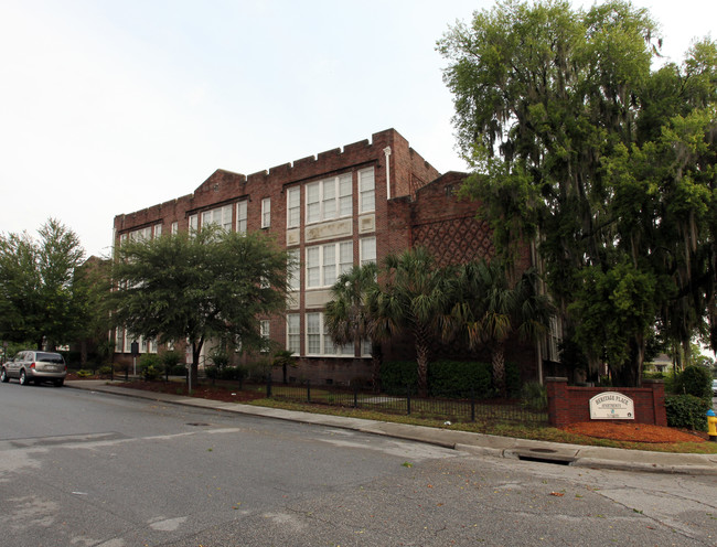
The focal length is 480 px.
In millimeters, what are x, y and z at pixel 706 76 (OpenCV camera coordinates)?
(10058, -5691, 14016)

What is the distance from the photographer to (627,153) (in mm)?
13453

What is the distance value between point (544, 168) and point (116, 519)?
14649 millimetres

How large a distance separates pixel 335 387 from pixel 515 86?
49.8 ft

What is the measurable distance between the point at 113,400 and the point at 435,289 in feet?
43.7

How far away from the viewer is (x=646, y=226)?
1423 centimetres

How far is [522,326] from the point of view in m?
17.0

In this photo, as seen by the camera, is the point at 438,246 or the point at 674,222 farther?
the point at 438,246

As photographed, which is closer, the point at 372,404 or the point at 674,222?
the point at 674,222

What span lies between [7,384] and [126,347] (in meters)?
11.1

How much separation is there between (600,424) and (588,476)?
4.54 m

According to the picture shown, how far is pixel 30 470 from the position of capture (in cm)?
772

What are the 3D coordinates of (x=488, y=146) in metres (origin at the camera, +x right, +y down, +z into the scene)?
(4.76, -4.68, 17.80)

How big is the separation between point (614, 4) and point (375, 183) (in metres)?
12.3

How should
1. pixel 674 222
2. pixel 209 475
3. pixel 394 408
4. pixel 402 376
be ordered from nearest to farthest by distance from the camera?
pixel 209 475 → pixel 674 222 → pixel 394 408 → pixel 402 376

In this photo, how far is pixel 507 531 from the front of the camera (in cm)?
543

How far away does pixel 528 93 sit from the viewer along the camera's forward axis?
53.9 feet

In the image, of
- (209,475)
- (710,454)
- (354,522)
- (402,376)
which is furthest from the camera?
(402,376)

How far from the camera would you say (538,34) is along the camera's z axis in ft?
52.4

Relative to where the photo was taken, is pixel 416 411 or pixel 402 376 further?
pixel 402 376

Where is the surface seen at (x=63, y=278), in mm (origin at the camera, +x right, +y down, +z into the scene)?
(-21220, 357, 34875)

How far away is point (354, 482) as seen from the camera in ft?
24.6

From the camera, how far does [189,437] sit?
11211mm
